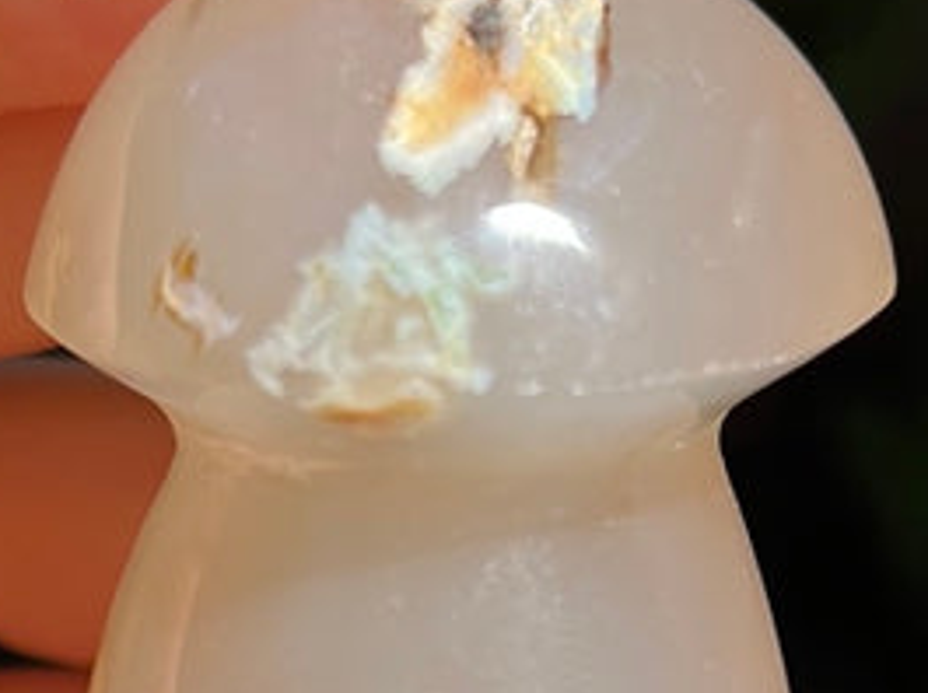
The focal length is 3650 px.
Query: Between the mushroom cap seen at (456, 180) and the flower agate mushroom seen at (449, 505), how far is it in millimeters?
Result: Straight-line distance, the flower agate mushroom seen at (449, 505) to the mushroom cap seen at (456, 180): 16 mm.
